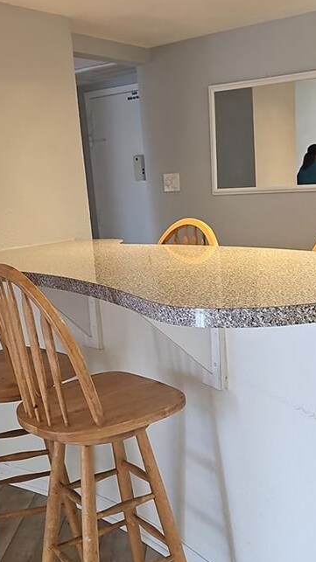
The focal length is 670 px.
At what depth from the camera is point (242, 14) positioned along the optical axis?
327 centimetres

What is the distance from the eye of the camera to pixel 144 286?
4.61 feet

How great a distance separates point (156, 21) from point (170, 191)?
1003 millimetres

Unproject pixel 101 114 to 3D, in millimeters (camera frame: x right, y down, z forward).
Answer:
(-409, -1186, 4928)

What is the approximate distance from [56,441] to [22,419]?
12 centimetres

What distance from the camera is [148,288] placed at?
4.49 ft

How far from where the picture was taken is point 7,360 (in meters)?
2.07

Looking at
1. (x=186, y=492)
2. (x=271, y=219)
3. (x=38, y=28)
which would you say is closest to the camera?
(x=186, y=492)

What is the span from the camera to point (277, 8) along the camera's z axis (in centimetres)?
322

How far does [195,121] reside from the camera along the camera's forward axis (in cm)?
377

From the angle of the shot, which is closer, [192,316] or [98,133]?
[192,316]

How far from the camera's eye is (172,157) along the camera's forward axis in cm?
390

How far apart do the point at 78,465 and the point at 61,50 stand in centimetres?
172

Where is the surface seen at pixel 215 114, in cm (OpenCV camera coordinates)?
(31, -88, 369)

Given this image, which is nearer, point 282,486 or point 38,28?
point 282,486

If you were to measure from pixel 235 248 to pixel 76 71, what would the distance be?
2861 millimetres

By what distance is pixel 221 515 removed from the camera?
1.83 meters

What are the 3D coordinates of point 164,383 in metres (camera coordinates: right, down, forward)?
(0.02, 0.30, 1.92)

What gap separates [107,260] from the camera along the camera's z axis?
190cm

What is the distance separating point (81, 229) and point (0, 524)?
1.31m

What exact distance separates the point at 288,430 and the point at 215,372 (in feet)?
0.98

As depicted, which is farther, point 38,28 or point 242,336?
point 38,28

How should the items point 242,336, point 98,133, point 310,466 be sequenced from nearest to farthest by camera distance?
1. point 310,466
2. point 242,336
3. point 98,133
